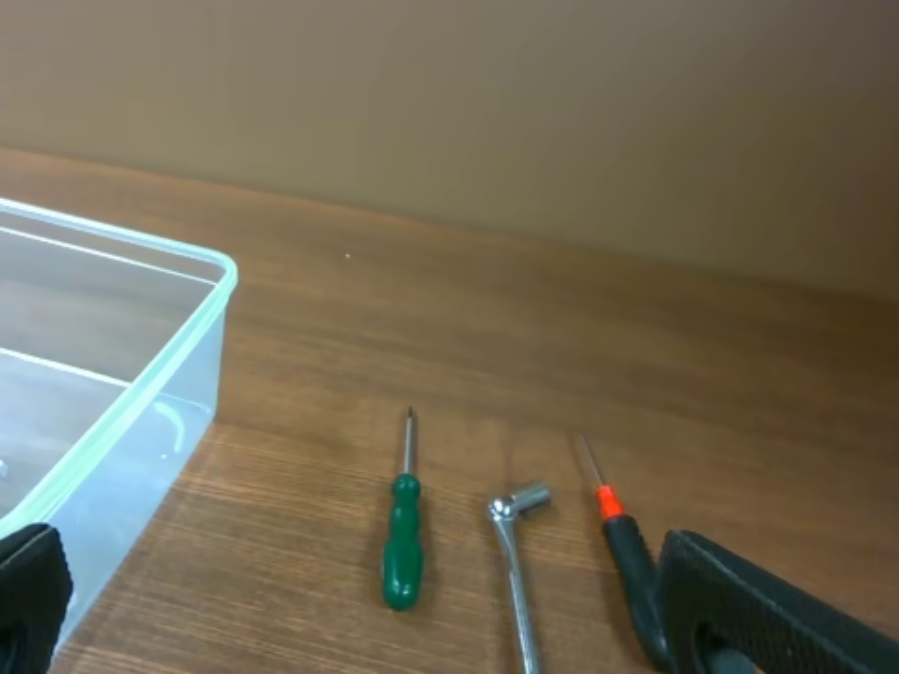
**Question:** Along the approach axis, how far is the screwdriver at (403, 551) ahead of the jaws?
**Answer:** ~0.140m

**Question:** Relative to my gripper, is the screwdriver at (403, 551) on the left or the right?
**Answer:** right

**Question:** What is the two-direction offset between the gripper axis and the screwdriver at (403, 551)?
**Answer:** 0.017m right; 0.135m down

